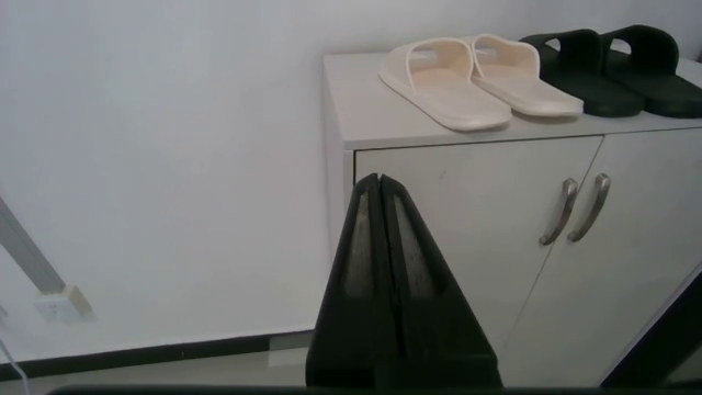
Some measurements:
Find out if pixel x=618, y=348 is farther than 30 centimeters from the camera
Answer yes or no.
Yes

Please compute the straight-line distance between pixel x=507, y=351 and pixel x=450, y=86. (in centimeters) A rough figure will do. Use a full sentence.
Going straight from pixel x=507, y=351 to pixel x=450, y=86 covers 41 centimeters.

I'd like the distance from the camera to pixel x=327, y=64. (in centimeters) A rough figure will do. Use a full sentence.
The scene depth at pixel x=327, y=64 is 44 centimeters.

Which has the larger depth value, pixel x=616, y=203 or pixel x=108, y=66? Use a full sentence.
Between pixel x=616, y=203 and pixel x=108, y=66, the one lying at greater depth is pixel x=108, y=66.

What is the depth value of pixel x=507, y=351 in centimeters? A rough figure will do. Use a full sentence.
From the viewpoint of this photo, pixel x=507, y=351 is 52 centimeters away.

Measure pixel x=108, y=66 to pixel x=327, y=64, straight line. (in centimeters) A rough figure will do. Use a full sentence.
Measured point to point, pixel x=108, y=66 and pixel x=327, y=64 are 28 centimeters apart.

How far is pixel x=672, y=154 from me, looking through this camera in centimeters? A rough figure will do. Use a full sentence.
Pixel x=672, y=154 lies at roughly 34 centimeters from the camera.

